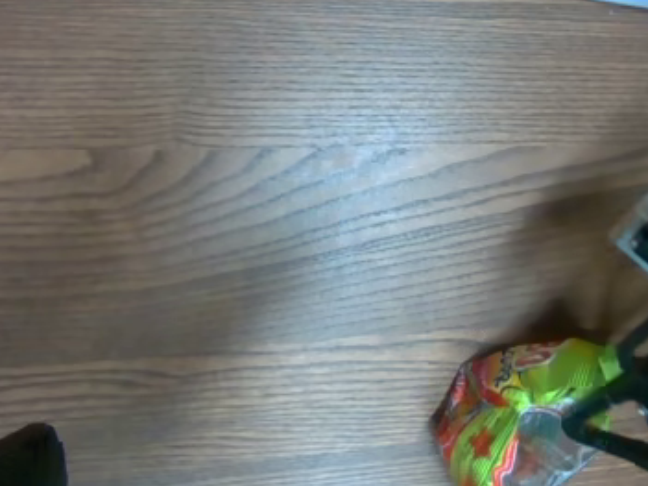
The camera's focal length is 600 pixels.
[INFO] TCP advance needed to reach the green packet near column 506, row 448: 18.7 cm
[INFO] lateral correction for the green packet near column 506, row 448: right
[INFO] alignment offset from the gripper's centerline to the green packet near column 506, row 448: 7.7 cm to the right / 18.2 cm down
